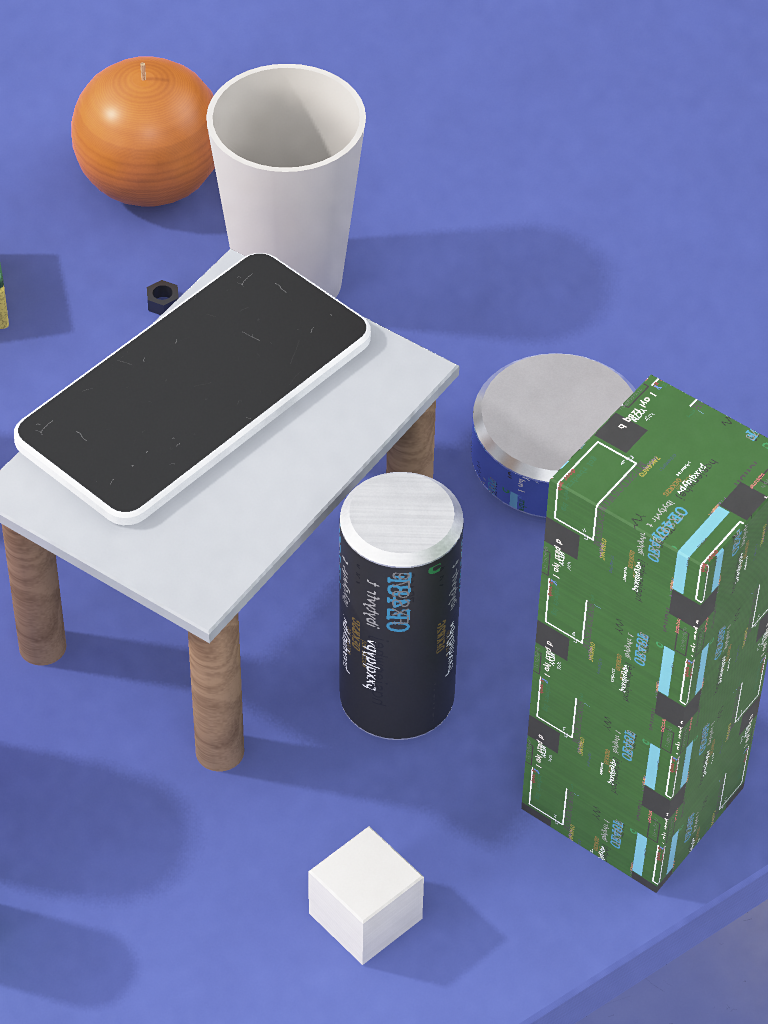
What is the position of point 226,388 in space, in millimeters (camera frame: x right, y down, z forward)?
(-70, -55, 1291)

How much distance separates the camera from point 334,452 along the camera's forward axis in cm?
127.8

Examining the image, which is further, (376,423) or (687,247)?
(687,247)

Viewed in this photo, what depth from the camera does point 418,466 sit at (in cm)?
133.9

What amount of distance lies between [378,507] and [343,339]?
107 mm

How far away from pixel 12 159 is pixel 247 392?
34.1cm

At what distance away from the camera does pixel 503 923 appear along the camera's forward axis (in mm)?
1261

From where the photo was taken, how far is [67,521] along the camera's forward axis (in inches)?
49.25

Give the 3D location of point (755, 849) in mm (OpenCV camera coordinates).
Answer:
(166, 150, 1287)

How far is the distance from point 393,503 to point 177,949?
215 millimetres

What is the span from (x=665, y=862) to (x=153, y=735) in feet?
0.796

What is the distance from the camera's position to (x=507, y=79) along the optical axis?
1.615m

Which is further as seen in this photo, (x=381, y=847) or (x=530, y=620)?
(x=530, y=620)

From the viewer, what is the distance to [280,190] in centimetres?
141.0

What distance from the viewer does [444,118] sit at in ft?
5.227

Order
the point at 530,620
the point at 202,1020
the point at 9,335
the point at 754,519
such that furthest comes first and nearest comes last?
1. the point at 9,335
2. the point at 530,620
3. the point at 202,1020
4. the point at 754,519

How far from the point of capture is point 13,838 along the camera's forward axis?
1286mm
